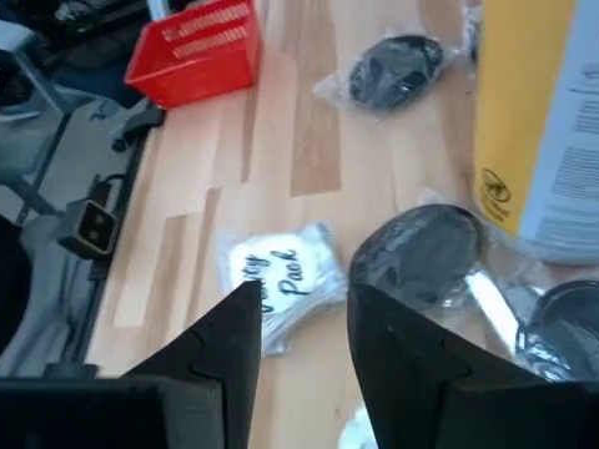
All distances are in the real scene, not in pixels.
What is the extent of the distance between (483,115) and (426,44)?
20.9 centimetres

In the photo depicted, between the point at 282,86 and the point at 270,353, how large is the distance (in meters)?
0.290

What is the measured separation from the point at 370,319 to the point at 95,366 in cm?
32.4

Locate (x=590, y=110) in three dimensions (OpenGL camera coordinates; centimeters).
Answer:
(11.1, 4.4, -16.4)

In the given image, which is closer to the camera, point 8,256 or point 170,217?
point 170,217

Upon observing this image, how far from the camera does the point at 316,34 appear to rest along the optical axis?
18.69 inches

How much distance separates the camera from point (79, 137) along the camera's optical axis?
2.013 metres

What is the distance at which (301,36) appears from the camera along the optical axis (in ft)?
1.586

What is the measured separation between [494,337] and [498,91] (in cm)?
14.7

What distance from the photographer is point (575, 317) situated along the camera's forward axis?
0.234 m

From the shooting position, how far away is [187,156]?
0.434 metres

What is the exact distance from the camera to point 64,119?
2.156m

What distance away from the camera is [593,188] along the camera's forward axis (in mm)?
200

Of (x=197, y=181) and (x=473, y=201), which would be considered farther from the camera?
(x=197, y=181)

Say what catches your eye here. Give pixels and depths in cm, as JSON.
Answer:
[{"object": "printed white packet", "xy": [285, 281], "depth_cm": 27.4}]

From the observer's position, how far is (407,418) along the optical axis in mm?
72

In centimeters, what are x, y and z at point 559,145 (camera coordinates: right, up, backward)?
(11.3, 3.5, -18.6)

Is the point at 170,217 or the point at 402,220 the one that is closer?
the point at 402,220
